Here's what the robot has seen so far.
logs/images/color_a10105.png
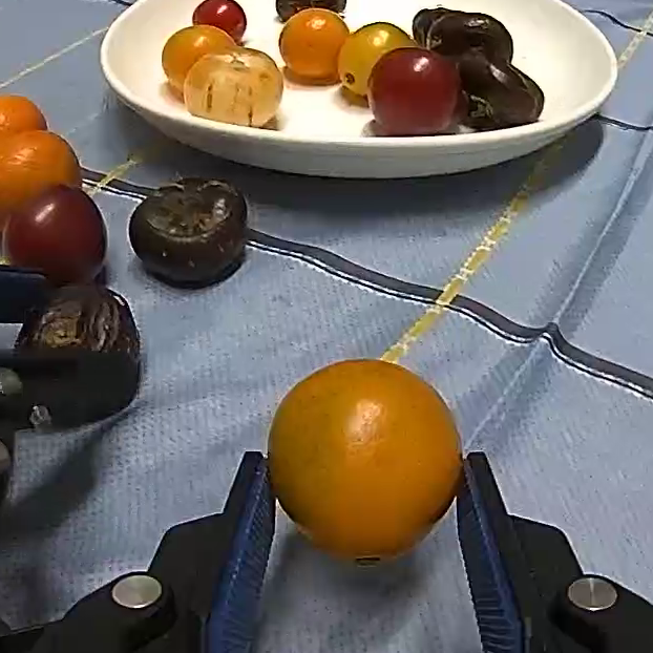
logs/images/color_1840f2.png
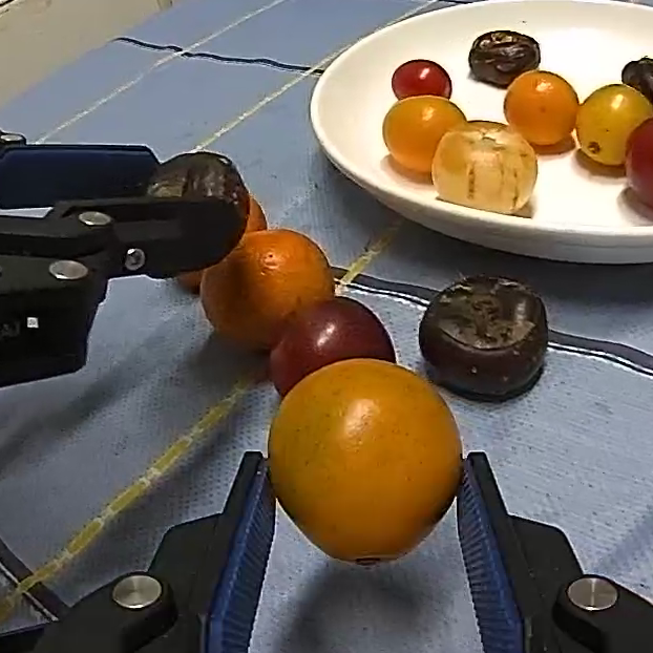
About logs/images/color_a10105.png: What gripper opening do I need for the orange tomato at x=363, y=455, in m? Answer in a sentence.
I'd say 0.034 metres.
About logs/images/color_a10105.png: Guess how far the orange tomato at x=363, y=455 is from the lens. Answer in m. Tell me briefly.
Approximately 0.102 metres.
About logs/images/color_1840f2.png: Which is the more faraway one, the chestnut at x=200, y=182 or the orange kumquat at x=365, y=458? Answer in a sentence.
The chestnut is the more distant one.
